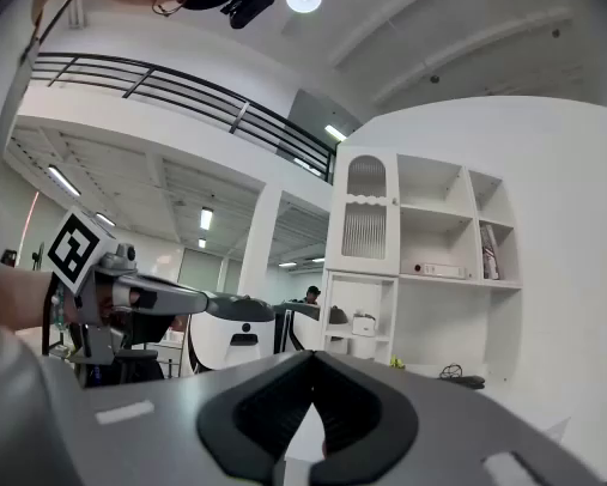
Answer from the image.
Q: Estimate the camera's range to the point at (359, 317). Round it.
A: 64 cm
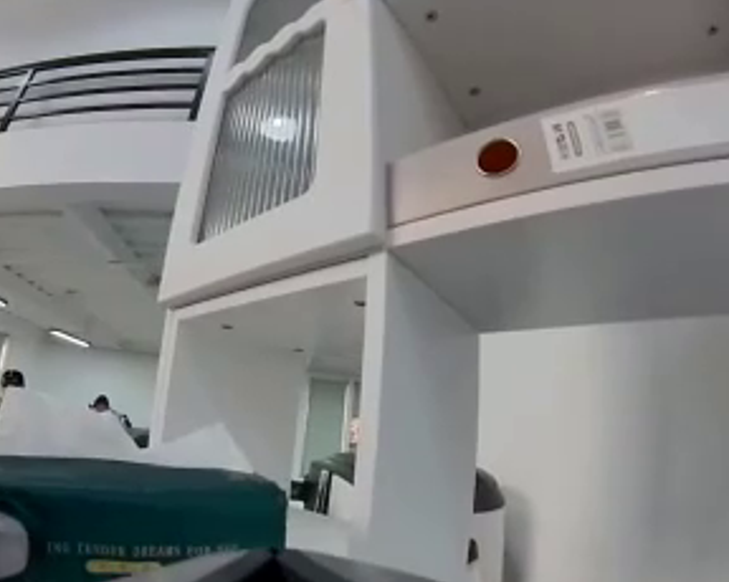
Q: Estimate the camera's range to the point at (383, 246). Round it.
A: 28 cm
